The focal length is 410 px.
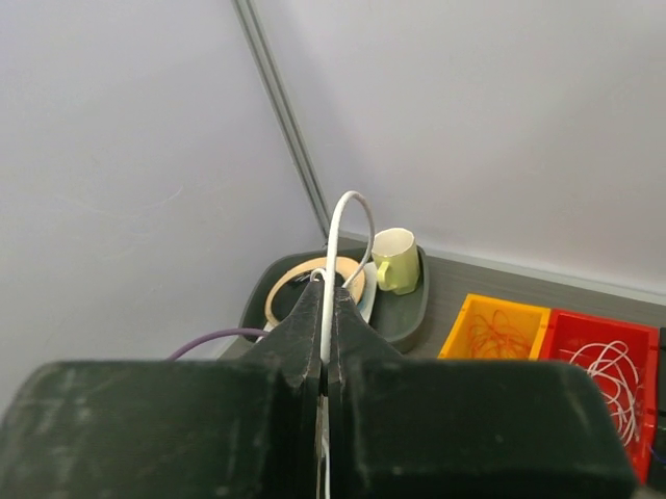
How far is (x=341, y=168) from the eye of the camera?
0.910 meters

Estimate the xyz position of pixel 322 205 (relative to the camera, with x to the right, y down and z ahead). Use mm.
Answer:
(-31, -109, 1018)

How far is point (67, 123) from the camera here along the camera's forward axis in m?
0.593

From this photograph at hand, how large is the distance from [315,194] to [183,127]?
361 millimetres

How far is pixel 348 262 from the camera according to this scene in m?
0.807

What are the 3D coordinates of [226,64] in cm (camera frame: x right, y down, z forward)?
(-20.5, -34.9, 76.7)

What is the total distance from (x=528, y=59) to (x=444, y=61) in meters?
0.121

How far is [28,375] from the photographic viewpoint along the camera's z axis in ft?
2.033

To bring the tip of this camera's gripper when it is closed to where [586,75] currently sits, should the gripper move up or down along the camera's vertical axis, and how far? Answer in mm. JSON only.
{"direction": "up", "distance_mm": 241}

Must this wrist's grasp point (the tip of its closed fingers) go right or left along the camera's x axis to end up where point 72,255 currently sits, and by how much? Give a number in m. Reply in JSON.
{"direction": "left", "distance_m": 0.408}

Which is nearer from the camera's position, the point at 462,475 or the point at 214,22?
the point at 462,475

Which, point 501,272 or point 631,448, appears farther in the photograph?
point 501,272

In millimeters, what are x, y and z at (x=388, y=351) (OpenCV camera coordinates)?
(11, 22, 86)

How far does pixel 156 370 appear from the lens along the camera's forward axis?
34mm

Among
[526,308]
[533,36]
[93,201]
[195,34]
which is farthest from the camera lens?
[195,34]

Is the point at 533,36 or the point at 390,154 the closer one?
the point at 533,36

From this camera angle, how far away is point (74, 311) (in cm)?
65.1

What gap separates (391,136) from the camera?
2.520 feet

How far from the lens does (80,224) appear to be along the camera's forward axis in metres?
0.633

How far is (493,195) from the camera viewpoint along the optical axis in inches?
28.12

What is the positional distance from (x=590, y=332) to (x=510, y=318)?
0.104m

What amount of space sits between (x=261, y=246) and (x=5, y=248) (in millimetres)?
463

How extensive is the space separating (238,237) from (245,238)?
1.7 centimetres

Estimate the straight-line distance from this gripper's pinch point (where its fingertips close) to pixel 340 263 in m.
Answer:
0.661

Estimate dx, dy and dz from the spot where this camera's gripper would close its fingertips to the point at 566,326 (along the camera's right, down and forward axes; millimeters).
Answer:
(325, 91, 412)

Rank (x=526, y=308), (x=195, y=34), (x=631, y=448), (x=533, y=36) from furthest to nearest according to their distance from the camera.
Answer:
(x=195, y=34), (x=526, y=308), (x=533, y=36), (x=631, y=448)

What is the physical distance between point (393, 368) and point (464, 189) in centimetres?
75.8
